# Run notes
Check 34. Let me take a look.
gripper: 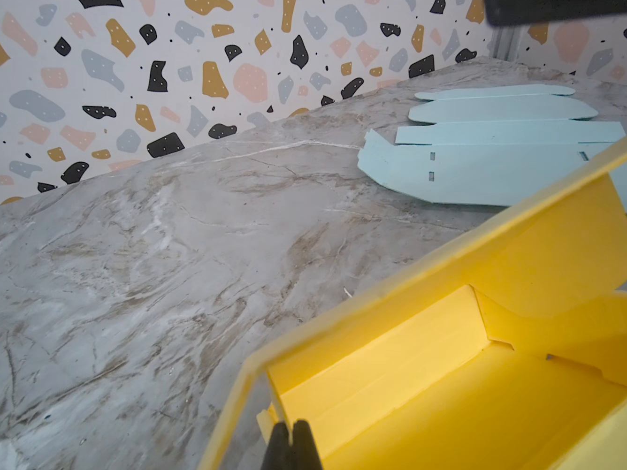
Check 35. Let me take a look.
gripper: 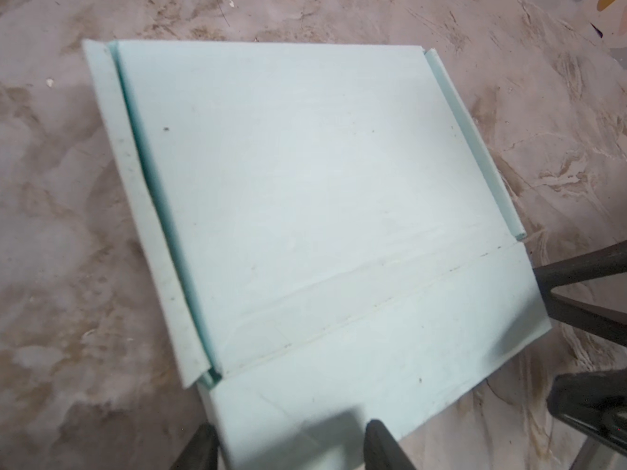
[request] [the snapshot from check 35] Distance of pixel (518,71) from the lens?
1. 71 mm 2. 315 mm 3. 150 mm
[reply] 2
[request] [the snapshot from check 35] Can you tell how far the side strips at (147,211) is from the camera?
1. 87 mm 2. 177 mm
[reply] 1
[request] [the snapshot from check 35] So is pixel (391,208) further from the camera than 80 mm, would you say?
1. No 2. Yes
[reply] 2
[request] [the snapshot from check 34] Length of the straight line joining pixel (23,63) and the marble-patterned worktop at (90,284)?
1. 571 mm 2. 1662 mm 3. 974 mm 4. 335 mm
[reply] 4
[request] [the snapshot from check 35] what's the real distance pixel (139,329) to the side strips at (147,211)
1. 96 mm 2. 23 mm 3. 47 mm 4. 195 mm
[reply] 3
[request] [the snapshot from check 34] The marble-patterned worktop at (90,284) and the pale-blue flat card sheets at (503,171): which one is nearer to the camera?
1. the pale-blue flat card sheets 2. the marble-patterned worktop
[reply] 2
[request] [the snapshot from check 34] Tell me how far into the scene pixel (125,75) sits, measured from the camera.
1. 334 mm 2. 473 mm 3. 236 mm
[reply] 2
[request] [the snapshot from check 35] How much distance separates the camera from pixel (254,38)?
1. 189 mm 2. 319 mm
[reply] 1
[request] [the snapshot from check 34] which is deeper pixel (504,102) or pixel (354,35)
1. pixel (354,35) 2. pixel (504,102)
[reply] 1
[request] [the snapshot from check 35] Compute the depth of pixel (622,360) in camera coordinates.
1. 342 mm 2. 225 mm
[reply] 2
